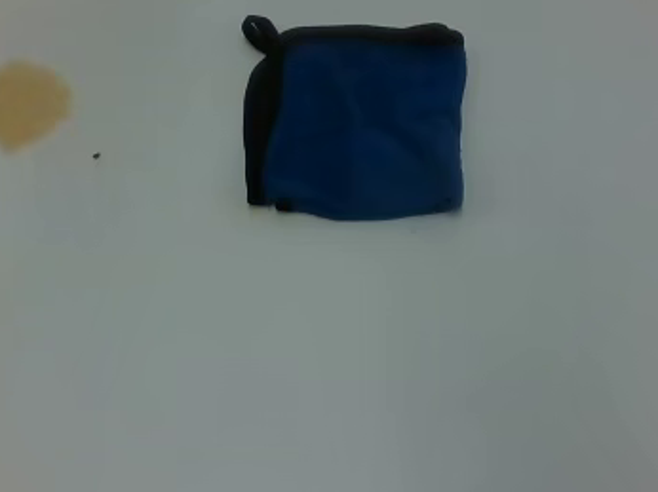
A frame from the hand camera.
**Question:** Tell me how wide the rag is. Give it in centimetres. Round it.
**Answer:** 11

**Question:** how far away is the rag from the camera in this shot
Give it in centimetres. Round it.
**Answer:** 58

